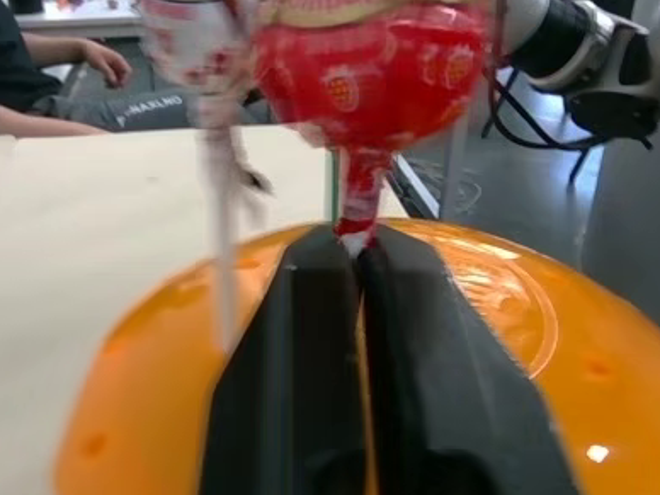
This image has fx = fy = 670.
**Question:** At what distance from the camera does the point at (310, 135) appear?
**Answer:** 97 millimetres.

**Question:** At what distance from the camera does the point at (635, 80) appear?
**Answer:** 441 millimetres.

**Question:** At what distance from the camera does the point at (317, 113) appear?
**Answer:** 92 millimetres.

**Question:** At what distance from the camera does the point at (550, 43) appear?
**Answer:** 428 millimetres.

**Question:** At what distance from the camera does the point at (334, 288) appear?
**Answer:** 80 millimetres.

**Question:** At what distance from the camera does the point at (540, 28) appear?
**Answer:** 418 millimetres.

